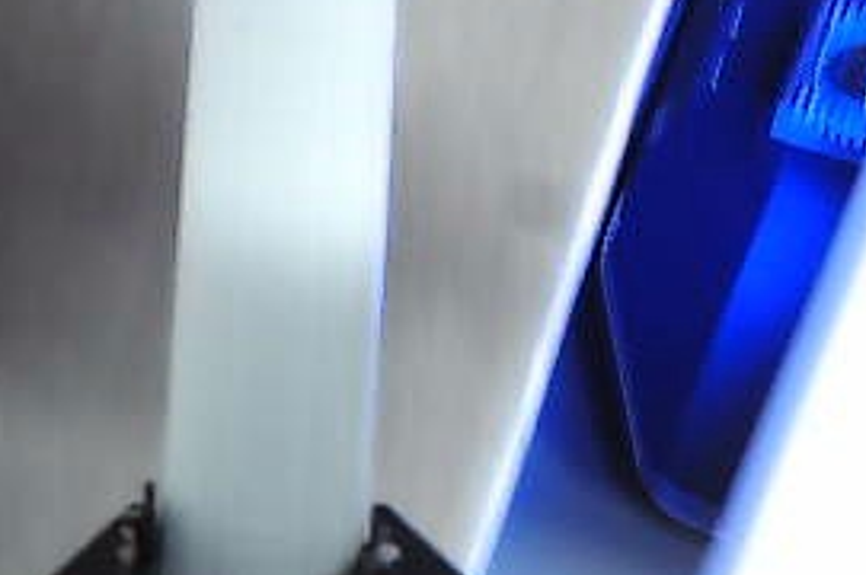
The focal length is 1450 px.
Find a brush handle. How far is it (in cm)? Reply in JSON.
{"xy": [295, 135], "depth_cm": 11.6}
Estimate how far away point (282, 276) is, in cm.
11.6
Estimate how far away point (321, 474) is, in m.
0.117
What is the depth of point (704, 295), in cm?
90.9
